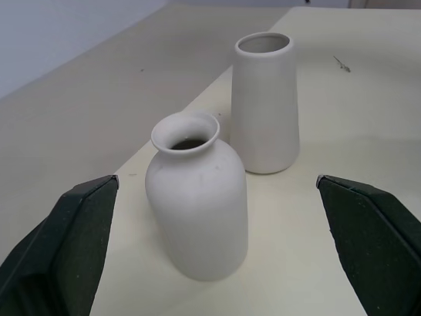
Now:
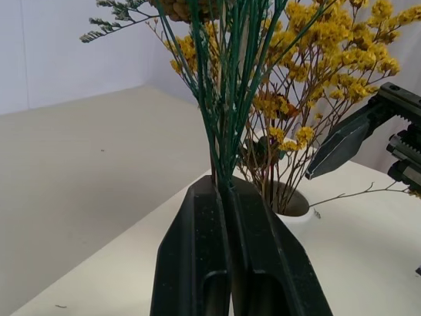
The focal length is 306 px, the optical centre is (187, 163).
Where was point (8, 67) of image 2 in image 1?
[47, 22]
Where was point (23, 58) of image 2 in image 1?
[55, 9]
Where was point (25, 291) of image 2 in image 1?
[104, 173]
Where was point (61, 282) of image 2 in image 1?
[126, 163]
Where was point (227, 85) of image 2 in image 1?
moved
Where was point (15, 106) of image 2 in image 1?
[65, 55]
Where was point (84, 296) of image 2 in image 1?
[144, 168]
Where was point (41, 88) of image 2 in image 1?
[79, 32]
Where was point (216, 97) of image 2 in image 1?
moved
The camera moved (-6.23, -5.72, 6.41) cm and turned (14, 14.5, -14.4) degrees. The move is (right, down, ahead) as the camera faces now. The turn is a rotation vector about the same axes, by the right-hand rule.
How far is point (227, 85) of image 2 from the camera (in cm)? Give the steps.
Same point in image 1: it moved, so can't triangulate
Depth by eye ≈ 7.8 cm
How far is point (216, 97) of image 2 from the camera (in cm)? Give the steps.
Same point in image 1: it moved, so can't triangulate
Depth by eye ≈ 8.1 cm
